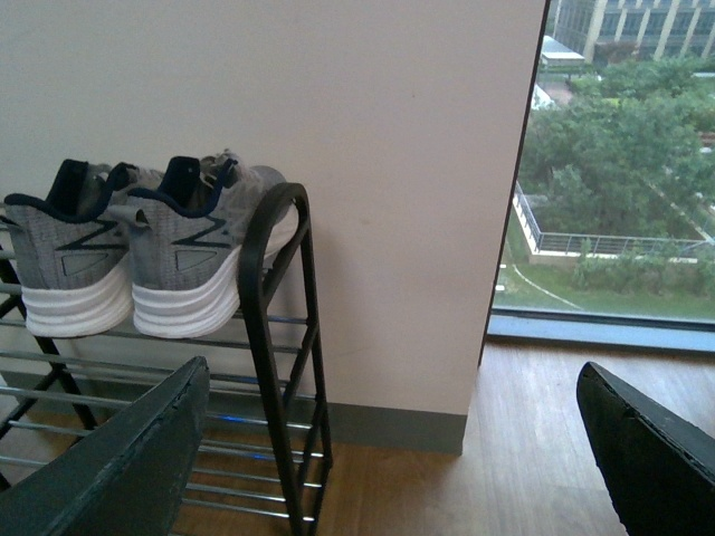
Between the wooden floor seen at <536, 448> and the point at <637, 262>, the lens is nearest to the wooden floor seen at <536, 448>.
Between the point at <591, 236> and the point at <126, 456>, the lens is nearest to the point at <126, 456>.
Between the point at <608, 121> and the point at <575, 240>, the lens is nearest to the point at <608, 121>.
